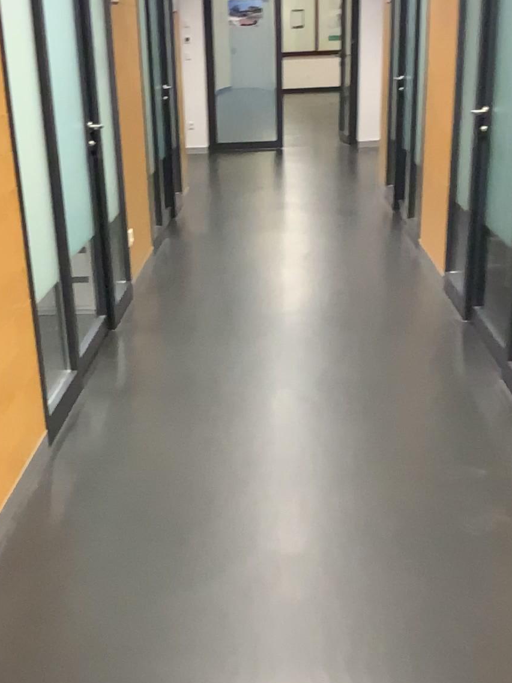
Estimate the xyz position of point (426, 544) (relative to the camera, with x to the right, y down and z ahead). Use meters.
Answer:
(0.49, 0.59, 2.77)

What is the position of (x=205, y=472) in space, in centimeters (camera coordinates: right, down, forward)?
(-17, 45, 328)

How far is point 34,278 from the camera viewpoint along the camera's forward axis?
3563 millimetres

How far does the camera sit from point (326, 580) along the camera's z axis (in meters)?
2.60

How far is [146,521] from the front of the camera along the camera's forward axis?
2.94 m

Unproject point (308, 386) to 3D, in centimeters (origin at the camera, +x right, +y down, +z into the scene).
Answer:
(22, 19, 404)

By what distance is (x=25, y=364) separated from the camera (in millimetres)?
3115

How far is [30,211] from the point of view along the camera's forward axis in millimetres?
3594

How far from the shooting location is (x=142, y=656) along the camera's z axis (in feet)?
7.48

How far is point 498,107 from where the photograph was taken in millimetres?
4123

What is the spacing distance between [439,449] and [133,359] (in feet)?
5.49

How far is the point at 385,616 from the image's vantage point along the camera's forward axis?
7.97ft

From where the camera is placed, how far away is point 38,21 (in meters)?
3.73
